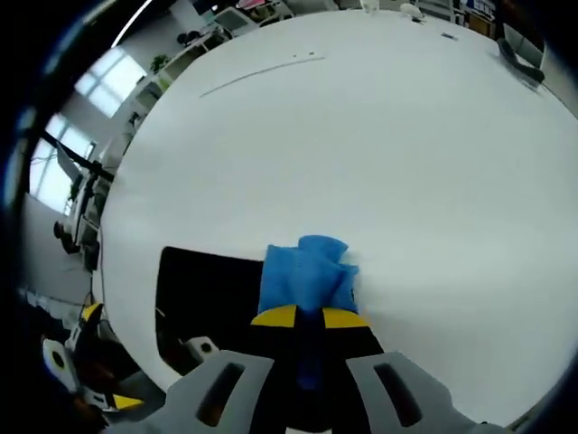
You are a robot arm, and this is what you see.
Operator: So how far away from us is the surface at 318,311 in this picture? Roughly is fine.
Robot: 10 cm
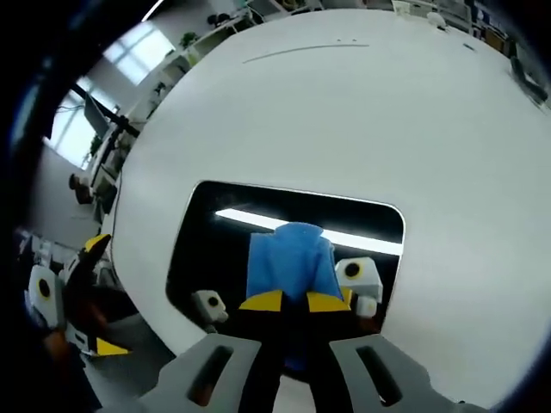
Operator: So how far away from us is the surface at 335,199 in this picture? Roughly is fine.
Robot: 14 cm
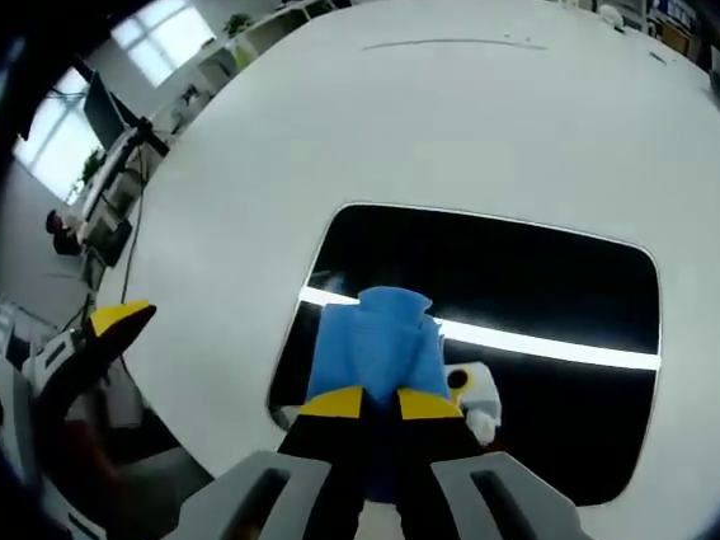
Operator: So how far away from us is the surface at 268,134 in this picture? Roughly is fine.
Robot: 29 cm
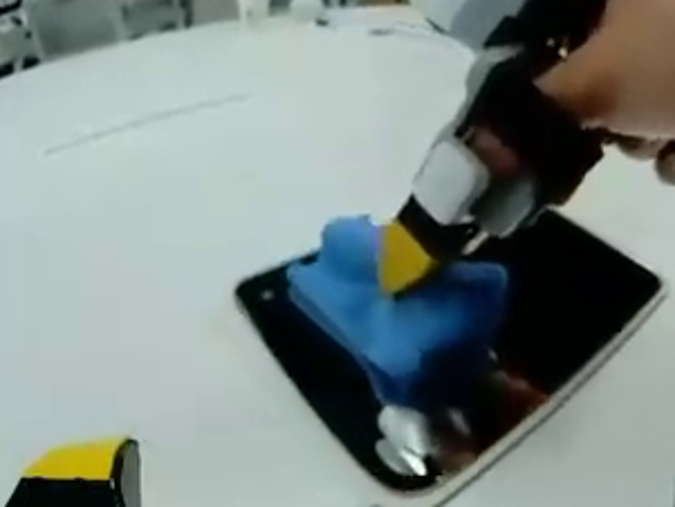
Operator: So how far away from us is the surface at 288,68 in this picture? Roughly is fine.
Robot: 68 cm
